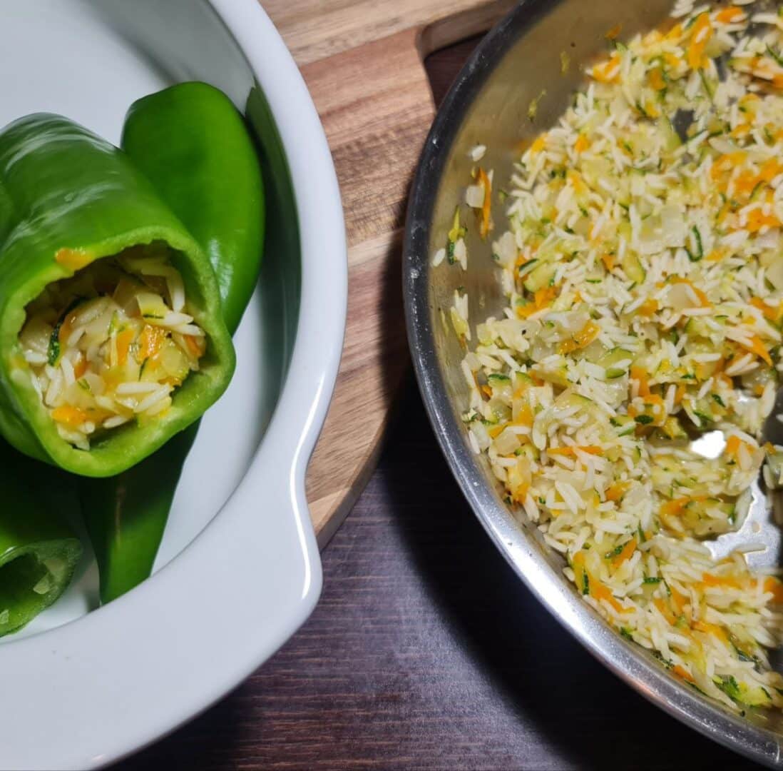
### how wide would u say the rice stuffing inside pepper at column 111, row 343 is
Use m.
0.054 m

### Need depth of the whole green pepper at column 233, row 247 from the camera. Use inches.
14.6 in

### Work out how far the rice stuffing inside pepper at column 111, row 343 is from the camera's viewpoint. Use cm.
33.8 cm

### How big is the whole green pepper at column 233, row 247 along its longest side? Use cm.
15.1 cm

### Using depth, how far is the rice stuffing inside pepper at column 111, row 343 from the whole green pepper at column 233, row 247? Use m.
0.052 m

